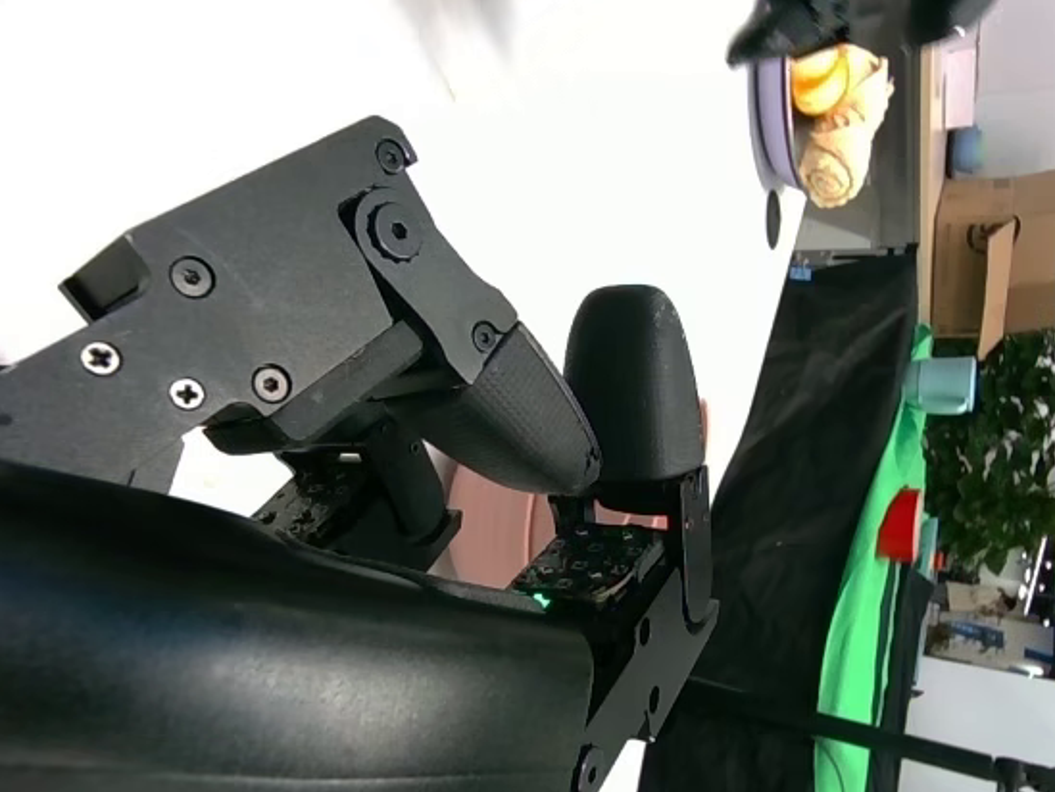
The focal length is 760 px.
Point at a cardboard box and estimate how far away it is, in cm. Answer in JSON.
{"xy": [998, 225], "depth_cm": 156.6}
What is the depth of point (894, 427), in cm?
94.1
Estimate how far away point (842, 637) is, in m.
0.915
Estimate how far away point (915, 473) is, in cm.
103.4
